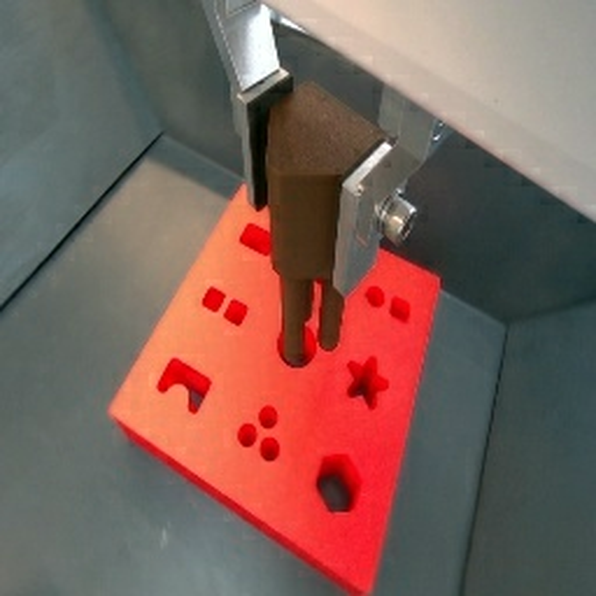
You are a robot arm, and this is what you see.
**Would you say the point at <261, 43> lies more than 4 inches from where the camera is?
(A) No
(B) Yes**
(B) Yes

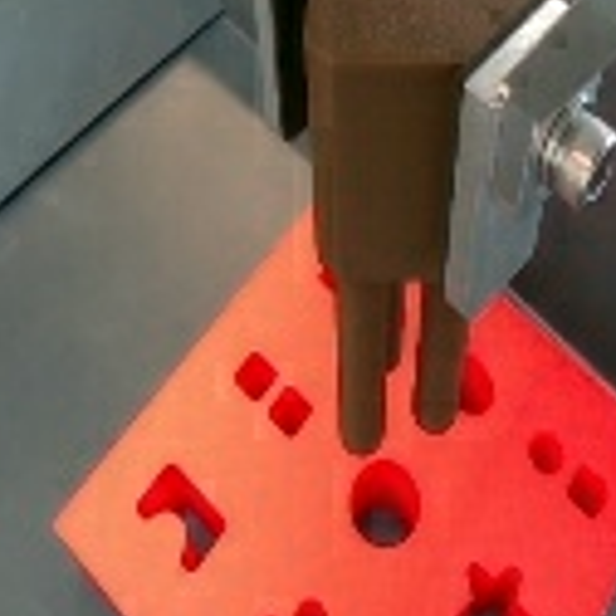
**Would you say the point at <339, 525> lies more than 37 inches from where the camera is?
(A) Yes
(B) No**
(B) No

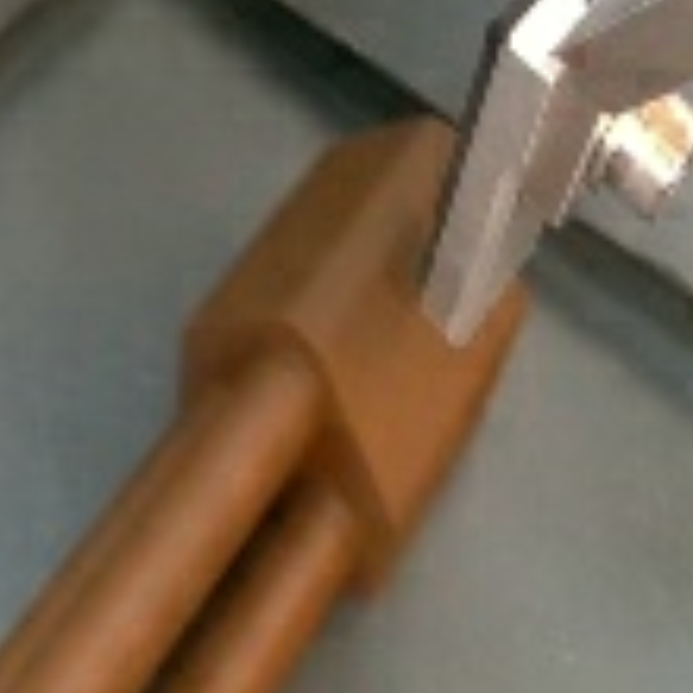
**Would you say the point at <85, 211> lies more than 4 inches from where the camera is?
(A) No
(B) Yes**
(B) Yes

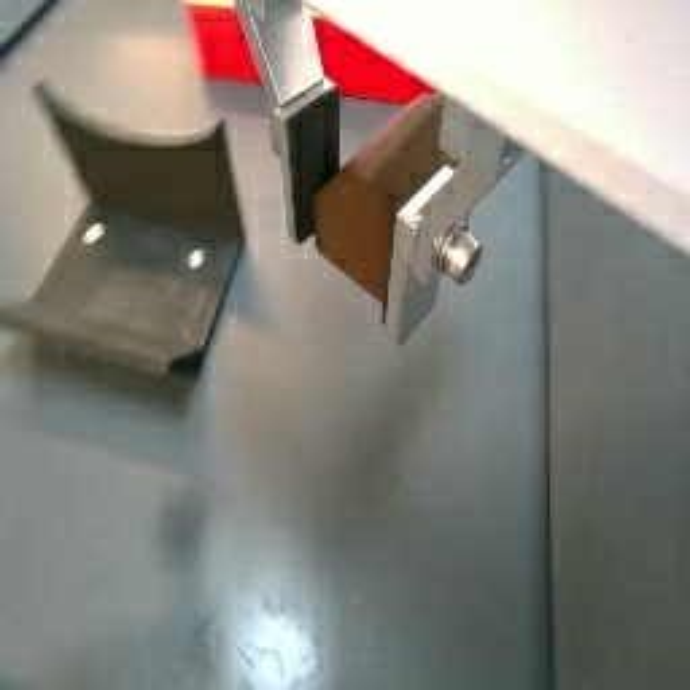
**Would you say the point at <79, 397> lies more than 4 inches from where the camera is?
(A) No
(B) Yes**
(B) Yes

